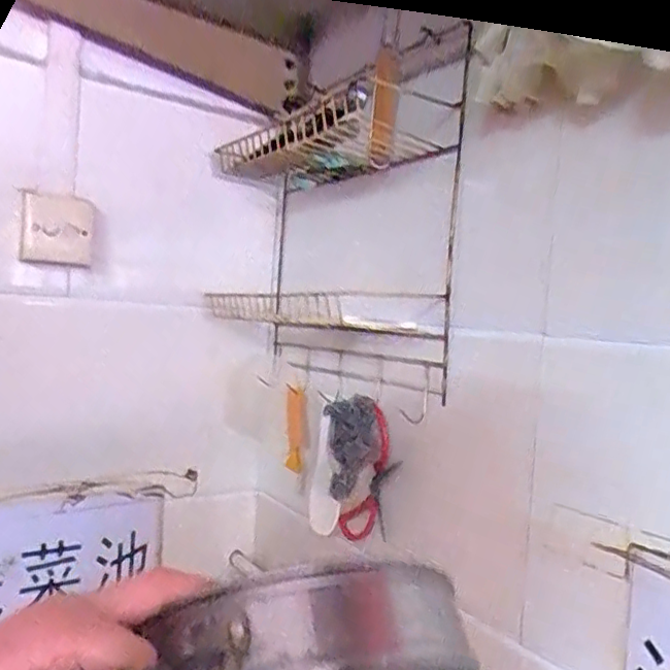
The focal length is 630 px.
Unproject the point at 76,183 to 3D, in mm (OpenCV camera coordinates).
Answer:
(-373, -218, 912)

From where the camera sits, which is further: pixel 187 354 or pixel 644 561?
pixel 187 354

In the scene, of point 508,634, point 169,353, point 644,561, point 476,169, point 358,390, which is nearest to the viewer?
point 644,561

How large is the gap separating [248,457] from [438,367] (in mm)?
463

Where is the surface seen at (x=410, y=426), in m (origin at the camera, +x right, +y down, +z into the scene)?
(0.090, 0.109, 0.755)

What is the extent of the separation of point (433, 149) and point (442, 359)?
24.9cm

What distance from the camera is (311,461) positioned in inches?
35.49

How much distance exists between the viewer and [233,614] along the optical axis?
2.784 ft

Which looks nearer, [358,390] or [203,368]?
[358,390]

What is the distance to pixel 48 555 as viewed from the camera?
88.6 cm

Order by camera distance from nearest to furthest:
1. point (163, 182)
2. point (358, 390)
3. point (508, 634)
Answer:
point (508, 634) < point (358, 390) < point (163, 182)

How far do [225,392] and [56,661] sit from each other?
44.2cm

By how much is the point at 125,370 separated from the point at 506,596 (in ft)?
2.440

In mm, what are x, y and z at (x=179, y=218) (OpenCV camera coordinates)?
(-241, -182, 981)

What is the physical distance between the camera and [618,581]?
0.527 m

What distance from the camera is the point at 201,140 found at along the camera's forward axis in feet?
3.319

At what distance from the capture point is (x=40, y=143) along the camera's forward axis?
35.10 inches

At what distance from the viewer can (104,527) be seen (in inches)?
36.07

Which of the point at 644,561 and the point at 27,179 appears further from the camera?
the point at 27,179

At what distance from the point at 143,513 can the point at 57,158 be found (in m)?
0.530

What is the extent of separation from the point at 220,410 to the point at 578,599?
659 mm

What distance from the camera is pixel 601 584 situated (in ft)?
1.769

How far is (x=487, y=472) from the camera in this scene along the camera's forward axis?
0.666 meters
